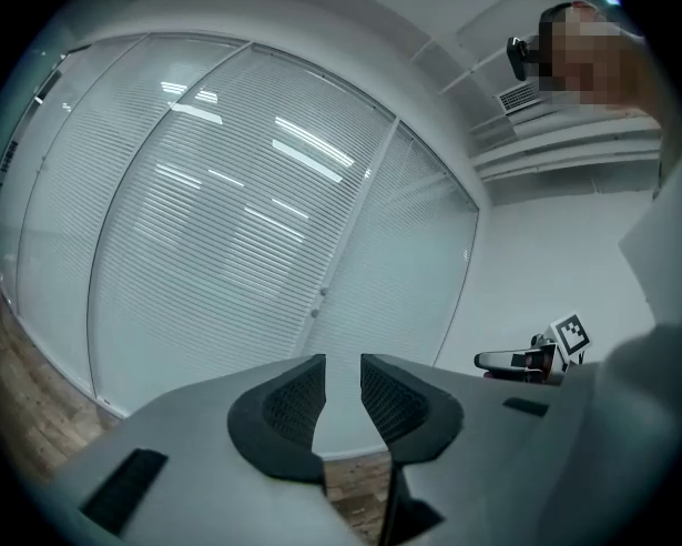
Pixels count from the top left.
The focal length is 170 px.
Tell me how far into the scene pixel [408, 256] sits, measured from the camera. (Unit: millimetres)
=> I'd estimate 1023mm.
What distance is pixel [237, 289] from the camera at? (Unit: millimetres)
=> Maybe 659mm.
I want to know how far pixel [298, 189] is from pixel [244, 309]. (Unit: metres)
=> About 0.604m, straight-line.
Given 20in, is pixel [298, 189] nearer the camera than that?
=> Nope
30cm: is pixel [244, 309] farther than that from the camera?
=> Yep
